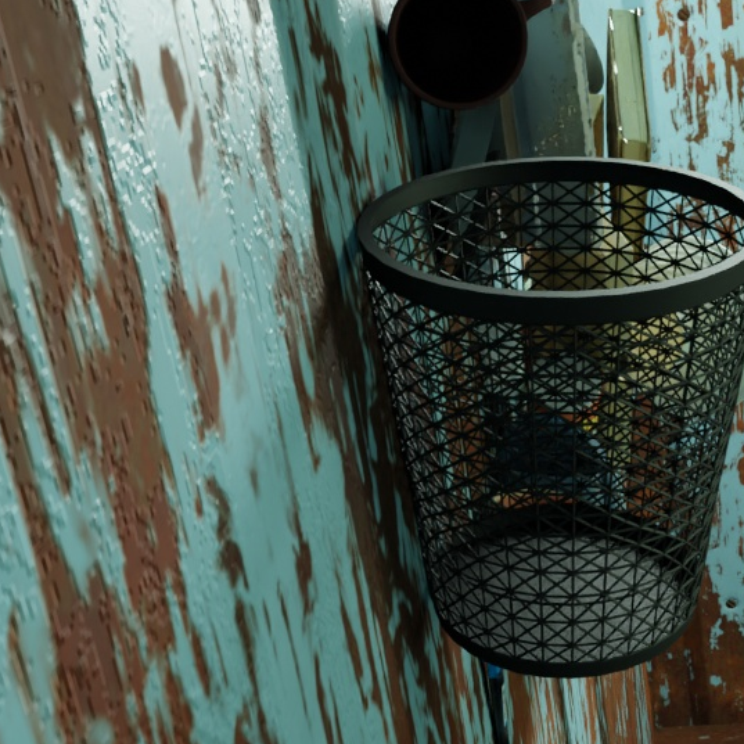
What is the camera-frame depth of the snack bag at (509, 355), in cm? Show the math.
Opposite edges: (505, 323), (505, 396)
True span across the view ≈ 6.4 cm
Span in the image = 396 − 323 = 73 px
Focal length ≈ 1270 px
Distance from the camera = focal length × true span ÷ span in the image = 1270 × 6.4 ÷ 73 = 111.3 cm
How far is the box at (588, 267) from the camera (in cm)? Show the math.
Opposite edges: (607, 88), (586, 432)
True span across the view ≈ 31.3 cm
Span in the image = √((607 − 586)² + (432 − 88)²) = 345 px
Distance from the camera = focal length × true span ÷ span in the image = 1270 × 31.3 ÷ 345 = 115.2 cm
